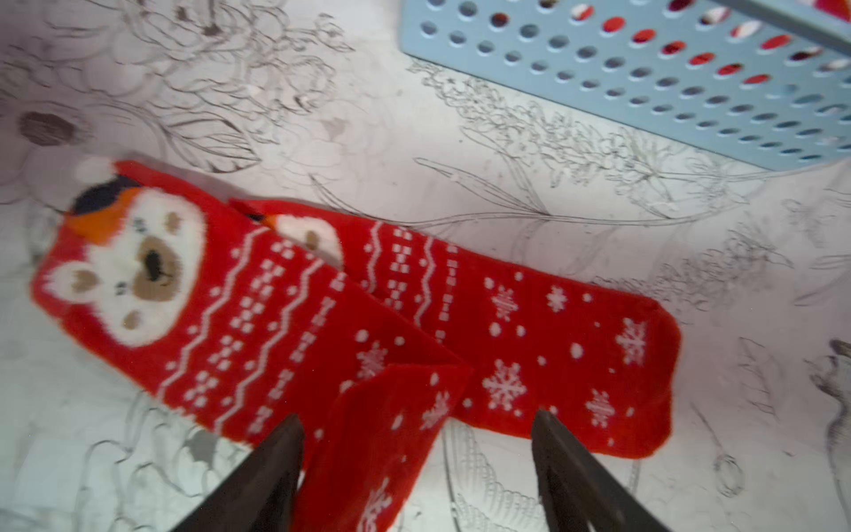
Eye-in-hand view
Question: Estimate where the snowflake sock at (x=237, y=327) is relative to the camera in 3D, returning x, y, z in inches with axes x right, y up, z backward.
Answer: (-3.0, -1.0, -5.0)

